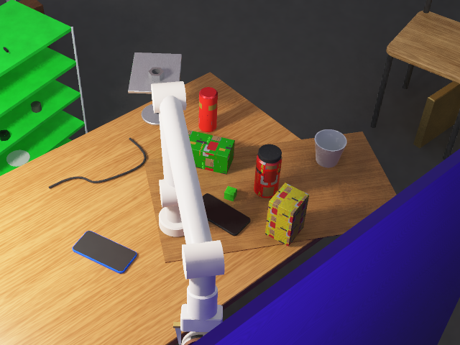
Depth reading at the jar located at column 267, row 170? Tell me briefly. About 1.83 metres.
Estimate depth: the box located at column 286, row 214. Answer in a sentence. The box located at column 286, row 214 sits about 1.72 metres away.
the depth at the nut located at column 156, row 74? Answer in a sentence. It's about 1.98 metres away.
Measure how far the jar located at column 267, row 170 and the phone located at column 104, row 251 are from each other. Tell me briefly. Best guess: 0.46 metres.
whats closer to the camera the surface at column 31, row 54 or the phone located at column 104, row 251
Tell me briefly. Looks like the phone located at column 104, row 251.
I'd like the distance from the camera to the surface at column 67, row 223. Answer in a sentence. It's roughly 1.82 metres from the lens.
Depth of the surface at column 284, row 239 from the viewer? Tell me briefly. Roughly 1.78 metres.
